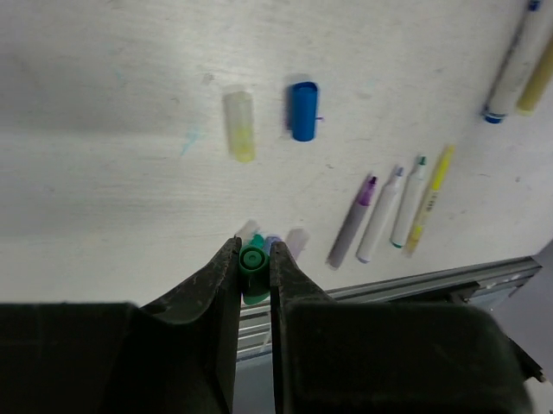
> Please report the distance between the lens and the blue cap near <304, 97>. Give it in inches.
About 7.2 inches
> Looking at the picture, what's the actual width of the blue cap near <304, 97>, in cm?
About 1.5 centimeters
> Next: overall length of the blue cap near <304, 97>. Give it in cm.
About 3.3 centimeters
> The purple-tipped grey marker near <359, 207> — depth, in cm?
About 28.0 centimeters
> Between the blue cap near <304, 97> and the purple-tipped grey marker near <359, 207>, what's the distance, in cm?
About 12.6 centimeters
